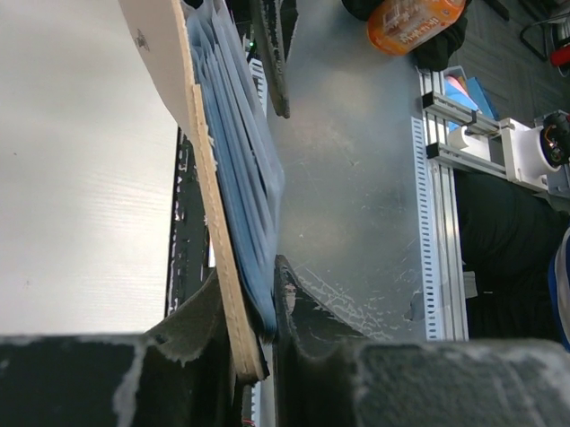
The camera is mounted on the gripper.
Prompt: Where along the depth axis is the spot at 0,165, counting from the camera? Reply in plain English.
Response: Around 0.373 metres.

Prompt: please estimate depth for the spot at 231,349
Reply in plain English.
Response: The spot at 231,349 sits about 0.089 metres away.

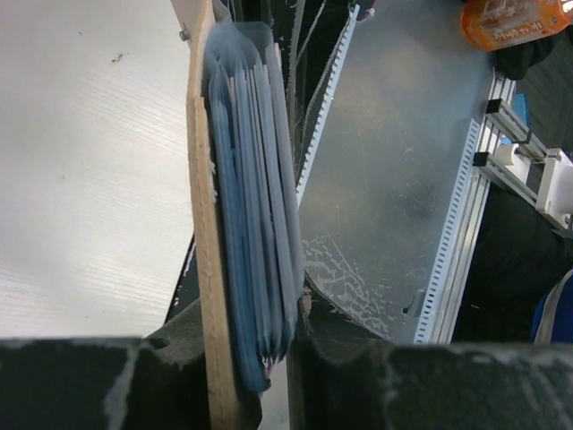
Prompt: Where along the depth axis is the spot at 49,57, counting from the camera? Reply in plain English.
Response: Around 0.334 metres.

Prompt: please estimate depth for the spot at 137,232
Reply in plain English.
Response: The spot at 137,232 sits about 0.394 metres away.

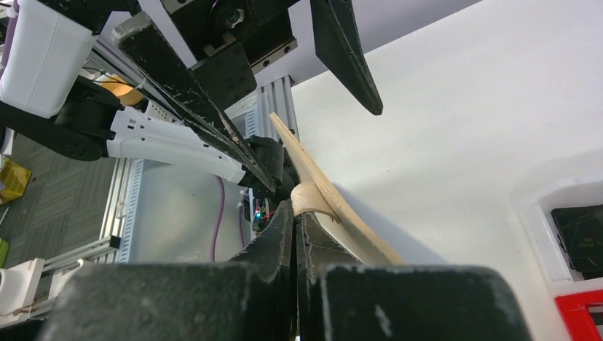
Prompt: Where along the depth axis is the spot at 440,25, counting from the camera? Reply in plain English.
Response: Around 0.643 metres.

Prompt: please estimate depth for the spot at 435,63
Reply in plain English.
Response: The spot at 435,63 sits about 0.608 metres away.

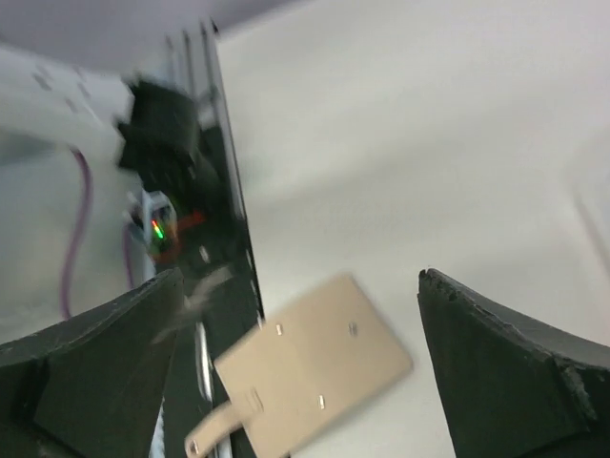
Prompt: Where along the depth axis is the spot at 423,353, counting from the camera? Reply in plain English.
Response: Around 0.349 metres.

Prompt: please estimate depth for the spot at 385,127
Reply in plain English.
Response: The spot at 385,127 sits about 0.459 metres away.

